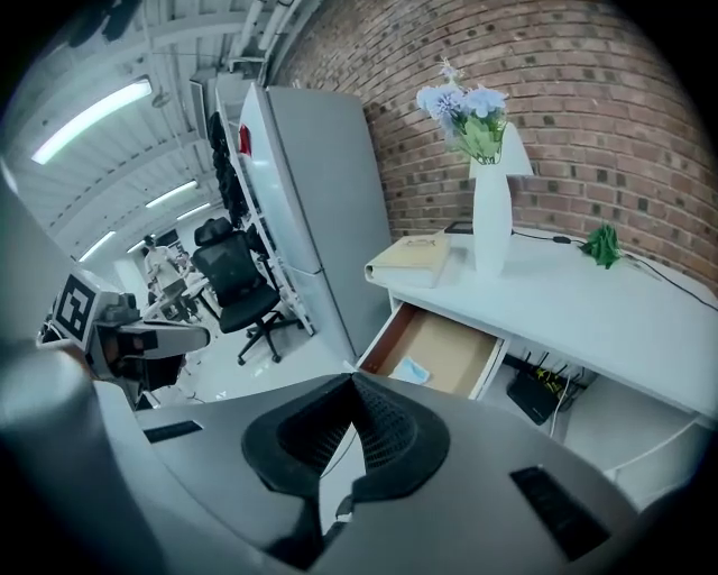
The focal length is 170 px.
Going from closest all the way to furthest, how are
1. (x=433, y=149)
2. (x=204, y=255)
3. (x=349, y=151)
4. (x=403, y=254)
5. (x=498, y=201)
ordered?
(x=498, y=201) → (x=403, y=254) → (x=433, y=149) → (x=349, y=151) → (x=204, y=255)

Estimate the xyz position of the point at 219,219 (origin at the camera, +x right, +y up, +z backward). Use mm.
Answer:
(-1210, 604, -1194)

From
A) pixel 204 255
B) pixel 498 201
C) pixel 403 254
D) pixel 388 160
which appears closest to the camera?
pixel 498 201

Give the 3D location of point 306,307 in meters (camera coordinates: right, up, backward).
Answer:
(-0.360, -0.138, -1.191)

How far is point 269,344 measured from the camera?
1270 millimetres

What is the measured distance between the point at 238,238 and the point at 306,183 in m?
1.11

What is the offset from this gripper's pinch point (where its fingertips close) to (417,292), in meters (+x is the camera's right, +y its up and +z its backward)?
(0.130, 0.044, -0.223)

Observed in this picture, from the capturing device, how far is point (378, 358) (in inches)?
19.79

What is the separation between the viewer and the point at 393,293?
0.48m

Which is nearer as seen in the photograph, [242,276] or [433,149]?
[433,149]

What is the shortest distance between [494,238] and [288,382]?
1331 mm

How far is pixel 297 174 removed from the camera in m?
0.57

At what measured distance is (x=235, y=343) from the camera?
1555mm

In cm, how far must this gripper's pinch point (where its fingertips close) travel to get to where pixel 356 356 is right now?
103.3

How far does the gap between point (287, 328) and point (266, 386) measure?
60.1 cm

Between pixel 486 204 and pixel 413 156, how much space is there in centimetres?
67.6

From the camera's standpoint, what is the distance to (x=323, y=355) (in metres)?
1.21

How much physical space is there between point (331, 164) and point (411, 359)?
0.83 metres

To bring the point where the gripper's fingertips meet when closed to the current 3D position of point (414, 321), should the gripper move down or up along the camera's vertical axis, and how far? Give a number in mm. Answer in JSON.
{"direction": "down", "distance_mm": 62}

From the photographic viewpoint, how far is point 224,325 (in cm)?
101.2

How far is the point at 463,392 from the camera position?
1.136ft

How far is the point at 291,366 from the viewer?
3.867ft

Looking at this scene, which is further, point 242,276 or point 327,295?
point 242,276

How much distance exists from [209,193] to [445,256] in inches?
251.84

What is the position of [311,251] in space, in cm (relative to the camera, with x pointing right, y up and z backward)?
(-19.4, 15.8, -70.1)

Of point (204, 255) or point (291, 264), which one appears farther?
point (204, 255)

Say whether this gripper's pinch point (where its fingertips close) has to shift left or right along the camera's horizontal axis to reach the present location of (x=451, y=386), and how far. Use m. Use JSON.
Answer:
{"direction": "right", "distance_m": 0.255}
